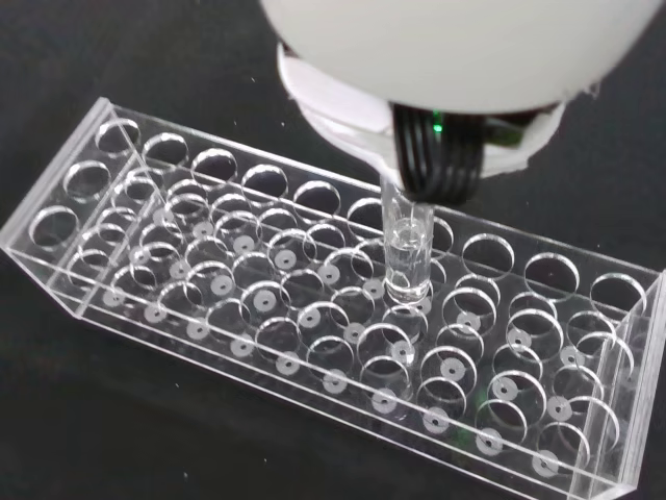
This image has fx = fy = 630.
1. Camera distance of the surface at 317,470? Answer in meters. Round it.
0.27 m.
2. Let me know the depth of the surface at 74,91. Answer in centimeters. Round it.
38 cm.
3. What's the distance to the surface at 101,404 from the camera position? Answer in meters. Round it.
0.29 m.
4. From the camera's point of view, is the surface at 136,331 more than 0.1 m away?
Yes.
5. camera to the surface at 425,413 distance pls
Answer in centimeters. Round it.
28 cm.
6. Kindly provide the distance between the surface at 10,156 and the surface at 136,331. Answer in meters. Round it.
0.14 m.
